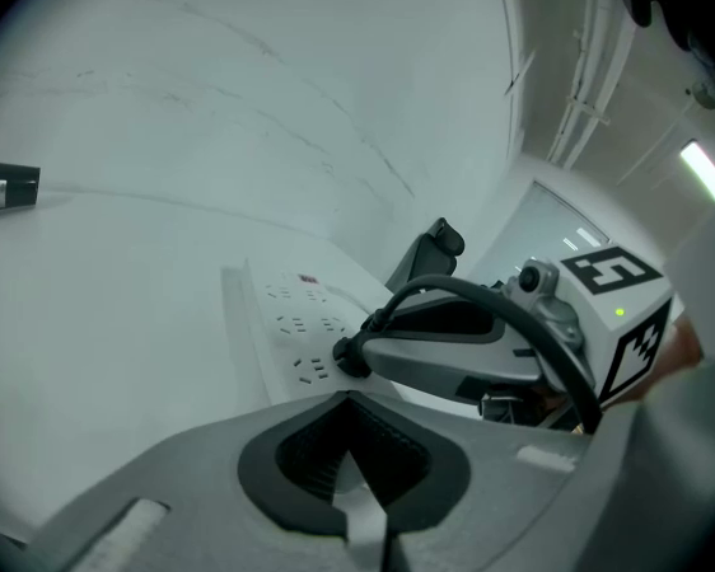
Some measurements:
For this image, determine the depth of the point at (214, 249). about 215 millimeters
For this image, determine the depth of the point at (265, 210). about 395 millimeters
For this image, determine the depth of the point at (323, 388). about 120 millimeters
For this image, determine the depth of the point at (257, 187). about 350 millimeters
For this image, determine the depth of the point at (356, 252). about 765 millimeters
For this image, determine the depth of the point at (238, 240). about 269 millimeters
